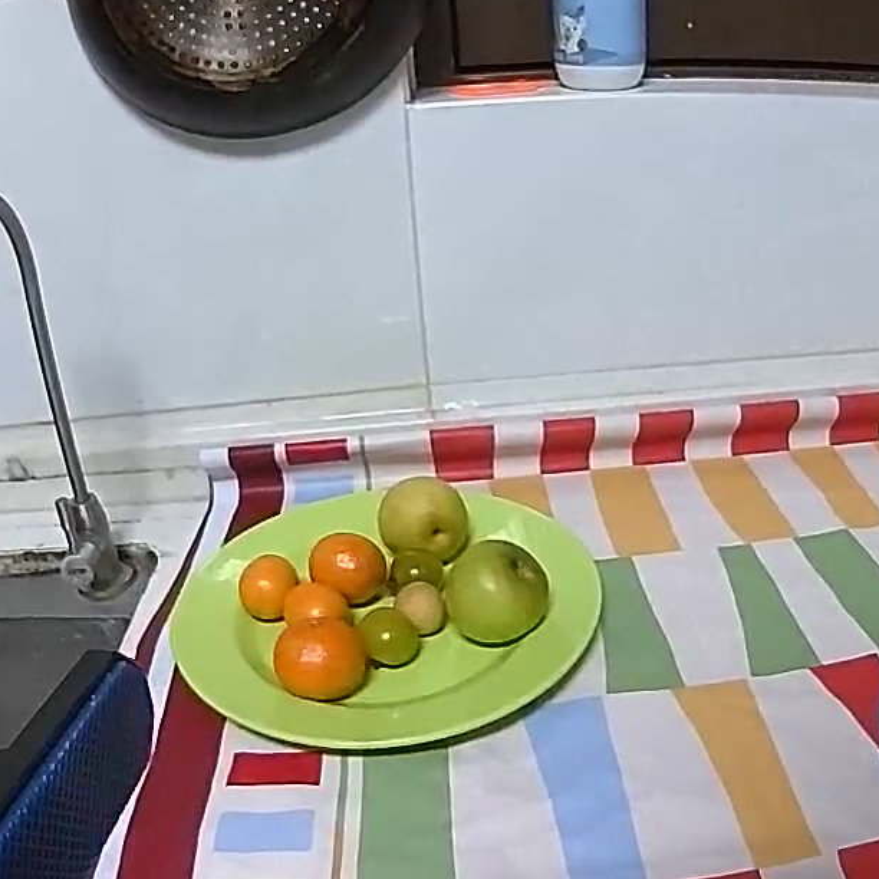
(1) To pick up the apple at [497, 588], how wide is it across?
Solution: 4.9 cm
(2) please estimate depth for the orange at [322, 659]
Solution: 37.4 cm
